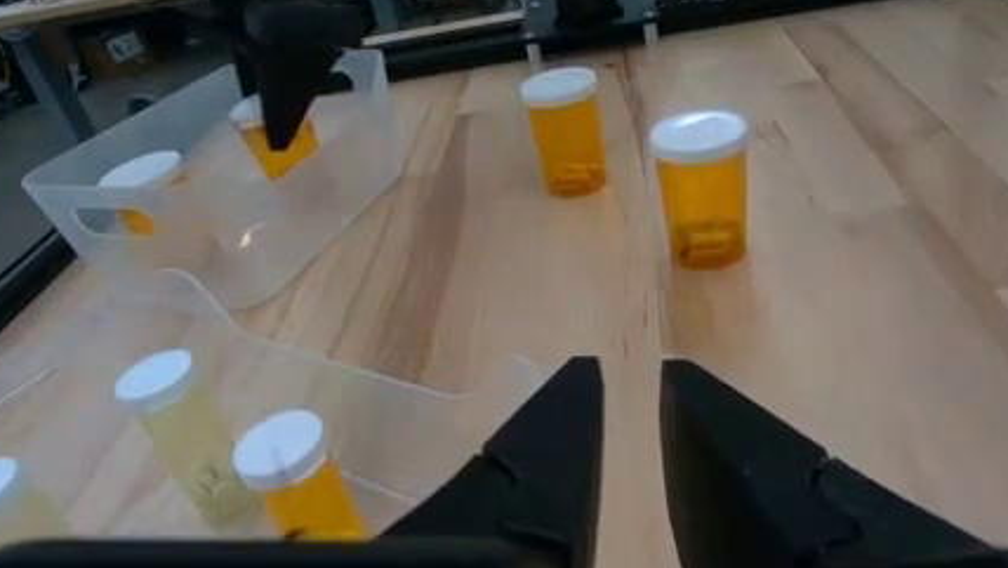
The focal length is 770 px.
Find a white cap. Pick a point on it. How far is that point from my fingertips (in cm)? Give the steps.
Where the fingertips would meet: at (644, 403), depth ≈ 11.0 cm
White cap: at (700, 135), depth ≈ 35.3 cm
Ahead = object depth - fingertip depth = 35.3 - 11.0 = 24.3 cm
Right of the fingertips ≈ 4.9 cm
Down from the fingertips ≈ -8.1 cm
Straight-line distance = √(ahead² + right² + down²) = √(24.3² + 4.9² + (-8.1)²) = 26.1 cm
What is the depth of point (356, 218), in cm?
49.1
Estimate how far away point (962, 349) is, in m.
0.301
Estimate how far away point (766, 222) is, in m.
0.405
